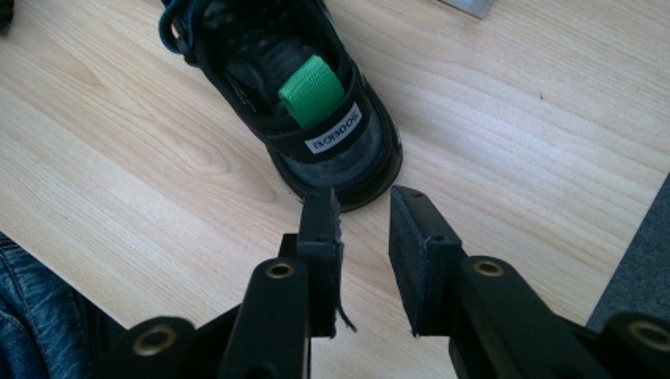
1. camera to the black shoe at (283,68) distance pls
19.9 centimeters
